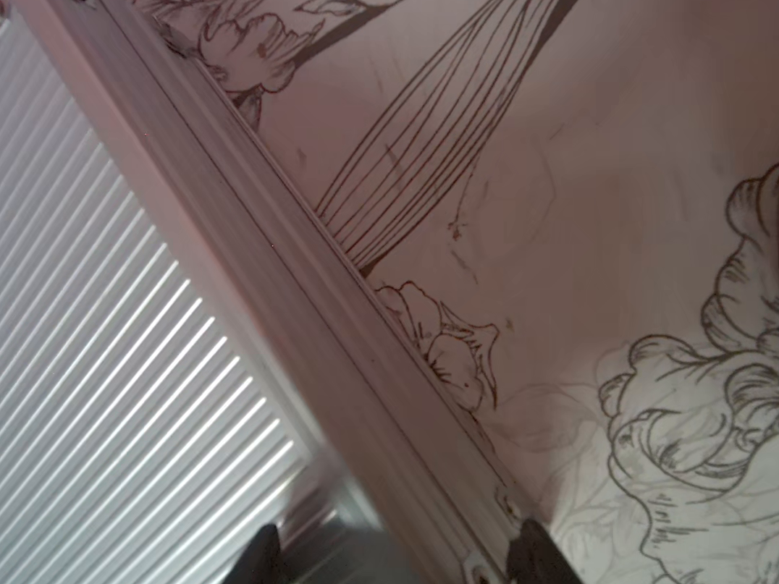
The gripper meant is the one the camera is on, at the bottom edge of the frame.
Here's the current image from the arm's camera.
Operator: Euclidean distance, fingertips → the smaller silver ribbed aluminium case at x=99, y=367? Reply in plain English.
Robot: Straight-line range from the fingertips to the smaller silver ribbed aluminium case: 8 centimeters.
